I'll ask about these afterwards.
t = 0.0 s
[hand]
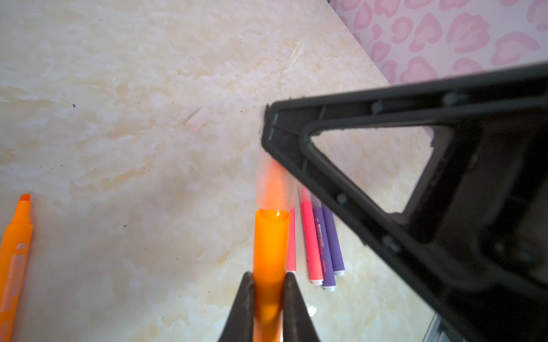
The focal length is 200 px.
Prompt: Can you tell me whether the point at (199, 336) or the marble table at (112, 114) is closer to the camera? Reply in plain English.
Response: Of the point at (199, 336) and the marble table at (112, 114), the shallower in depth is the point at (199, 336).

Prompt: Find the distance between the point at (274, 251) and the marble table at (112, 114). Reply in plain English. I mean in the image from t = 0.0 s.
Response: The marble table at (112, 114) lies at a distance from the point at (274, 251) of about 26.4 centimetres.

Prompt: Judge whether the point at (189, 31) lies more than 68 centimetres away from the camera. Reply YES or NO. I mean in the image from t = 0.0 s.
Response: NO.

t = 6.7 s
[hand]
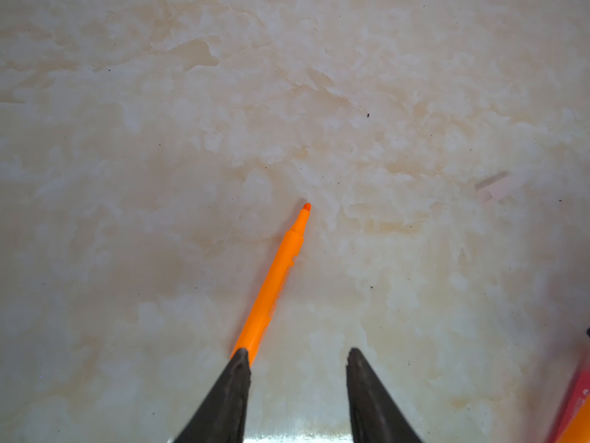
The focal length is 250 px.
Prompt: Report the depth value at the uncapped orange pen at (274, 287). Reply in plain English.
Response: From where the picture was taken, the uncapped orange pen at (274, 287) is about 17.8 centimetres away.

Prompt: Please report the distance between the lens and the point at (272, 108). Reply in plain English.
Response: The depth at the point at (272, 108) is 21.8 centimetres.

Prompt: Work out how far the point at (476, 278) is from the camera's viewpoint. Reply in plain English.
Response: The range from the camera to the point at (476, 278) is 21.0 centimetres.

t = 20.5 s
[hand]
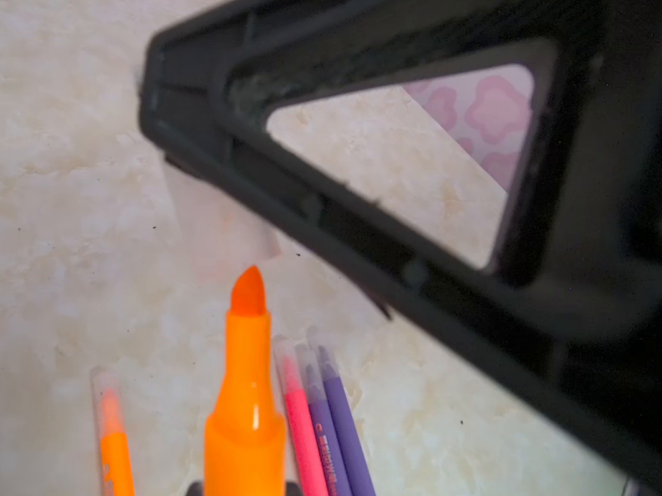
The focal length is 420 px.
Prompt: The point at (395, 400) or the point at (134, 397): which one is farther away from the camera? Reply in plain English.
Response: When the point at (395, 400) and the point at (134, 397) are compared by camera distance, the farther is the point at (395, 400).

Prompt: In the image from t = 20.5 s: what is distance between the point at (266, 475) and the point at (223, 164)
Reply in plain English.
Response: The point at (266, 475) and the point at (223, 164) are 4.8 centimetres apart.

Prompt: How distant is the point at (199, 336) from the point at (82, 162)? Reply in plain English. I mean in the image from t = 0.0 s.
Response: The Euclidean distance from the point at (82, 162) to the point at (199, 336) measures 20.1 centimetres.

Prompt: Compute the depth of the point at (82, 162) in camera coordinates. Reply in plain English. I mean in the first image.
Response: In camera coordinates, the point at (82, 162) has a depth of 20.1 centimetres.

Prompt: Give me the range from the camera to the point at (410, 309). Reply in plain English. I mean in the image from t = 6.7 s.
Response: The range from the camera to the point at (410, 309) is 19.8 centimetres.

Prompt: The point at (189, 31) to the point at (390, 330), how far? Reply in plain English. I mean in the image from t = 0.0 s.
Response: In the real scene, the point at (189, 31) and the point at (390, 330) are separated by 52.1 centimetres, point to point.

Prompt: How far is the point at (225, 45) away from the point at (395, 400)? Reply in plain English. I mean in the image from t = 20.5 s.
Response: Taking depth into account, the point at (225, 45) and the point at (395, 400) are 33.0 centimetres apart.

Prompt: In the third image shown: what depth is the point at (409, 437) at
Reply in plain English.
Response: In camera coordinates, the point at (409, 437) has a depth of 33.8 centimetres.

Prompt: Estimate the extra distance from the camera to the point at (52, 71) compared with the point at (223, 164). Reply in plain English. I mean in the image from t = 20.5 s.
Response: Along the depth axis, the point at (52, 71) lies beyond the point at (223, 164) by 29.5 centimetres.

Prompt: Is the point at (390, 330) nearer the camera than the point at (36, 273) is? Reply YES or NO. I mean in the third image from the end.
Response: NO.

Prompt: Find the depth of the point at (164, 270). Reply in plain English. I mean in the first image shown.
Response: By my estimate, the point at (164, 270) is 19.6 centimetres from the camera.

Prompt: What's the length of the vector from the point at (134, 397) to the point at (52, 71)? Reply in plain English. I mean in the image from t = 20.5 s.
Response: Going straight from the point at (134, 397) to the point at (52, 71) covers 30.3 centimetres.

